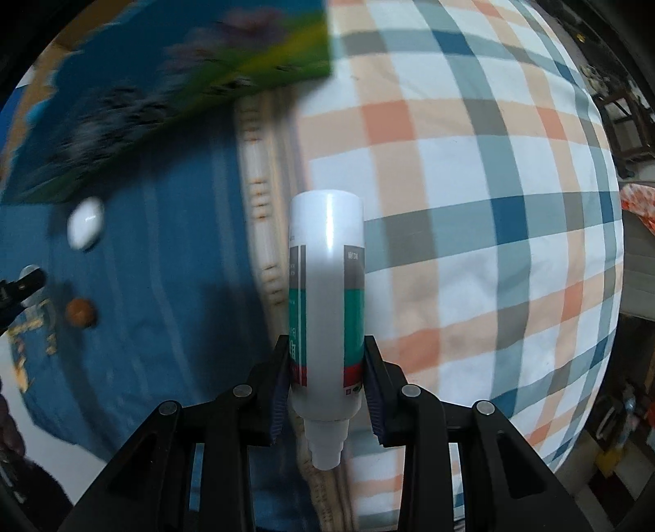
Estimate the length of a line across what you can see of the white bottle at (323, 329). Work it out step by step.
Actual span ≈ 3.1 cm
Edge pixels: (289, 329), (364, 330)
Apparent span = √((364 - 289)² + (330 - 329)²) = 75 px
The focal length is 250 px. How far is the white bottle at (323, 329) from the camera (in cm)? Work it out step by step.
Depth = focal length · actual span / apparent span = 250 · 3.1 / 75 = 10.3 cm
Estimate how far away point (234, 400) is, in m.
0.07
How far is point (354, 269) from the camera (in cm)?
9.9
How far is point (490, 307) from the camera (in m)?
0.13
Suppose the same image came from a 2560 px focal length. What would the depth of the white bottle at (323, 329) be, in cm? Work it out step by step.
Depth = focal length · actual span / apparent span = 2560 · 3.1 / 75 = 105.8 cm
